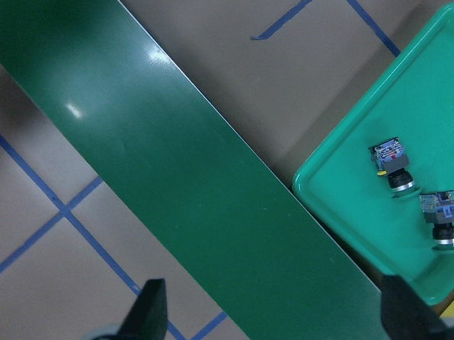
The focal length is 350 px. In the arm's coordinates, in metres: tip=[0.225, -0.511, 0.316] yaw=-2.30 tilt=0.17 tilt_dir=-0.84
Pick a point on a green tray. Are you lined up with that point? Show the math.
Green tray: pixel (429, 100)
Where the gripper would land: (253, 219)
Offset right in the picture ≈ 0.241 m
Offset up in the picture ≈ 0.146 m
Picture right, in the arm's axes = (cos(yaw), sin(yaw)) = (cos(-2.30), sin(-2.30)) = (-0.666, -0.746)
Picture up, in the arm's axes = (-sin(yaw), cos(yaw)) = (0.746, -0.666)
Move = offset right * picture right + offset up * picture up = 0.241 * (-0.666, -0.746) + 0.146 * (0.746, -0.666) = (-0.052, -0.277) m
Goal = tip + move = (0.225, -0.511) + (-0.052, -0.277) = (0.173, -0.788) m
Distance to move = sqrt((-0.052)^2 + (-0.277)^2) = 0.282 m
Lined up (within 0.02 m)? 0.282 >= 0.02, so no
